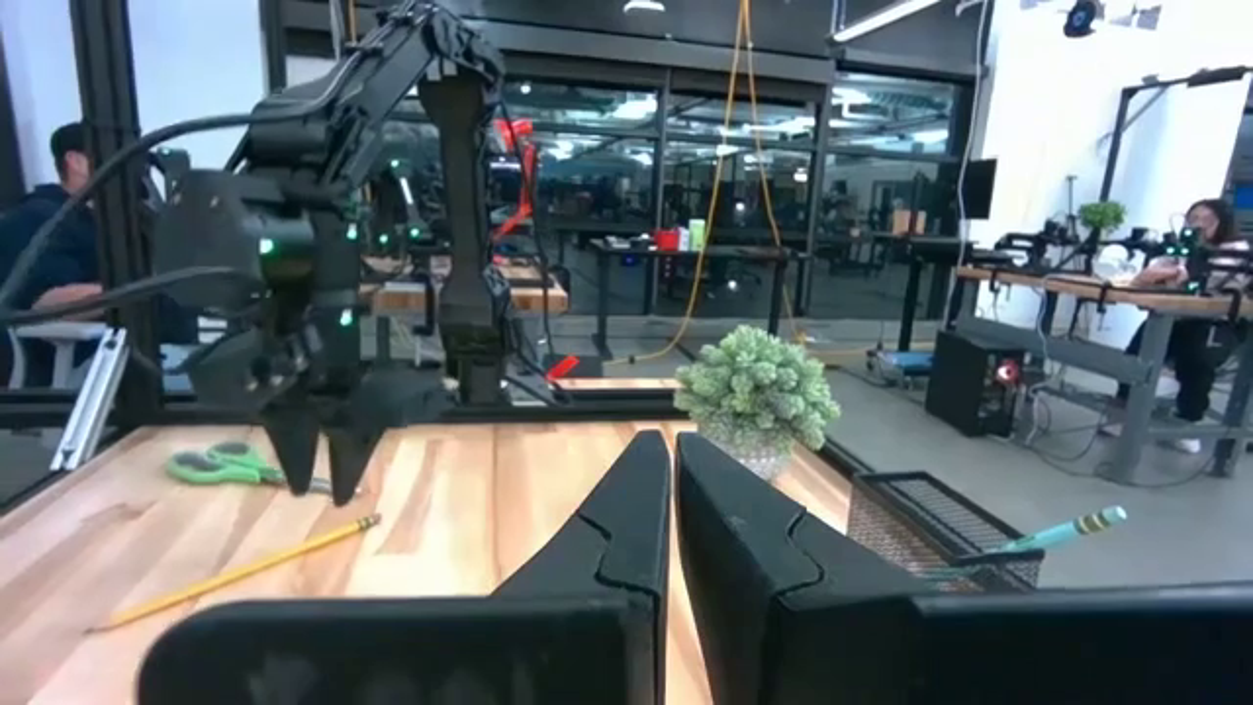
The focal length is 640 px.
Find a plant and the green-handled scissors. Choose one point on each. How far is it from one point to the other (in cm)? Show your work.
Plant: pixel (754, 392), depth ≈ 56.5 cm
Green-handled scissors: pixel (228, 463), depth ≈ 57.7 cm
Gap in the image plane ≈ 48.2 cm
Depth gap = 57.7 - 56.5 = 1.2 cm
Distance = √(gap in the image plane² + depth gap²) = √(48.2² + 1.2²) = 48.2 cm
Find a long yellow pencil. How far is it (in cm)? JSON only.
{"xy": [232, 576], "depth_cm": 42.1}
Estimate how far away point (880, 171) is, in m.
4.970
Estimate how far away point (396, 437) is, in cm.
68.6
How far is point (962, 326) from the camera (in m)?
3.430
